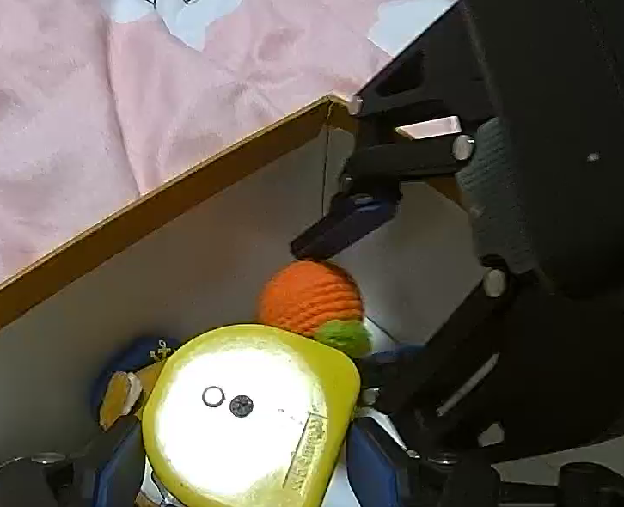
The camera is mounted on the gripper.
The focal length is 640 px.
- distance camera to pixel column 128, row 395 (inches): 8
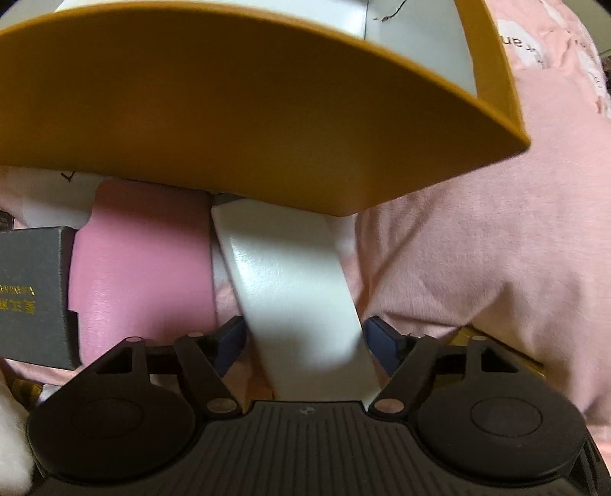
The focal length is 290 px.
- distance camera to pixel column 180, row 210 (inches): 5
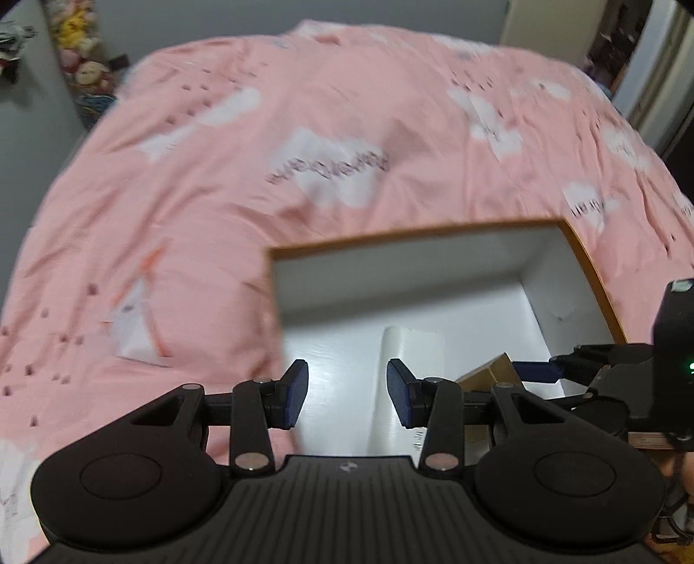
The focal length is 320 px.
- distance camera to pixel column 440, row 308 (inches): 13
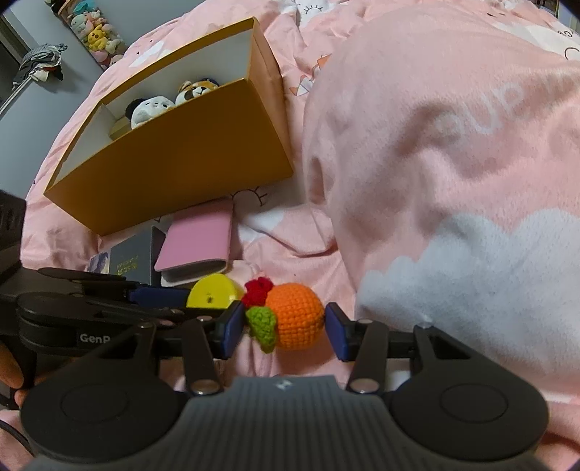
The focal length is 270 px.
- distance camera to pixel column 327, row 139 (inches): 7
